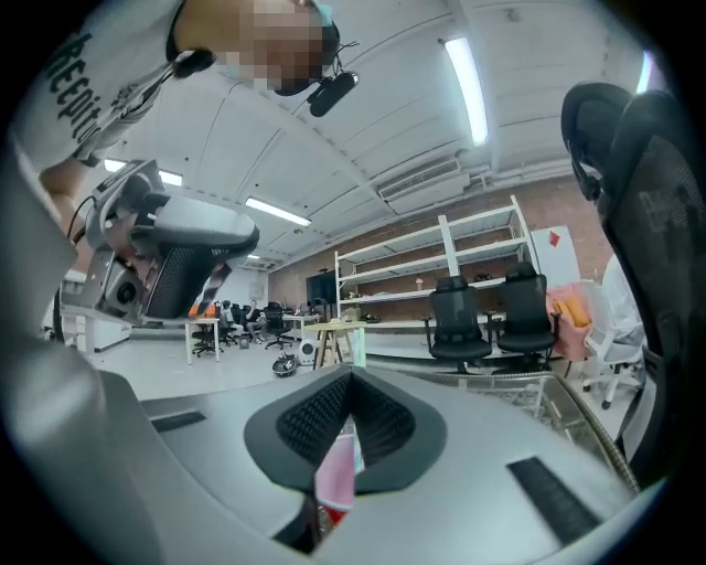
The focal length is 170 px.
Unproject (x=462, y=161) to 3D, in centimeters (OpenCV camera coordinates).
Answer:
(149.6, -163.1, 174.7)

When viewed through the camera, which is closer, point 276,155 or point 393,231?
point 276,155

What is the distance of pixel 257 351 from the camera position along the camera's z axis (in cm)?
287.4

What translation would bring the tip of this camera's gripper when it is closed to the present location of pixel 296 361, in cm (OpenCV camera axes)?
(-75.8, 102.7, 193.0)

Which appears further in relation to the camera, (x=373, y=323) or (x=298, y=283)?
(x=298, y=283)

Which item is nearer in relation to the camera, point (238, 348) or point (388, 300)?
point (388, 300)

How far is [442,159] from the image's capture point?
1.749m

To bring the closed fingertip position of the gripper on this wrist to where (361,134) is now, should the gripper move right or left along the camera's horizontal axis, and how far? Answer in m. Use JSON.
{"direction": "right", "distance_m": 0.093}

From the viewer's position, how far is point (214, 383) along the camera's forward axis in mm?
1349

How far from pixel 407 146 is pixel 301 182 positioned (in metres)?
1.488

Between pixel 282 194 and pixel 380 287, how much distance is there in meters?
2.198

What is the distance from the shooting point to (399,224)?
2787 millimetres

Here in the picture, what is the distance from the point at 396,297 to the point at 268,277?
202.29 inches

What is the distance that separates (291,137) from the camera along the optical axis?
1413 millimetres

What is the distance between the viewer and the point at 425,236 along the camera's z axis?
2.108 m

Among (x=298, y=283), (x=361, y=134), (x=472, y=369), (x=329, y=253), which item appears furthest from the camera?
(x=298, y=283)

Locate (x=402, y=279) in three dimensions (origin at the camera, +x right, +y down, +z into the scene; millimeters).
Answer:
(784, -16, 2623)

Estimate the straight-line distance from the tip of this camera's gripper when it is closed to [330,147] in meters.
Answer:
2.155

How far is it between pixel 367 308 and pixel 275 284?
3.776 metres

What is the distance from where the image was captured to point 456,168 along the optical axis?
1642mm

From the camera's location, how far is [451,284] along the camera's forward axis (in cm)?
152.2

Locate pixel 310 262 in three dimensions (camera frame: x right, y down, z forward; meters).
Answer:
(-1.099, -0.478, 4.176)

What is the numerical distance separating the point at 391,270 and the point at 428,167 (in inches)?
59.61

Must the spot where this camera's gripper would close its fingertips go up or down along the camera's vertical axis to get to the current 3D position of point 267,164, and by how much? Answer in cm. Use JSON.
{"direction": "up", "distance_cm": 151.1}

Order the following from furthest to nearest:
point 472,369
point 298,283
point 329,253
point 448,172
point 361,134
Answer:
point 298,283 > point 329,253 > point 448,172 > point 361,134 > point 472,369

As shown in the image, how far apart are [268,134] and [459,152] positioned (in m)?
2.040

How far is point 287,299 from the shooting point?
465.2 cm
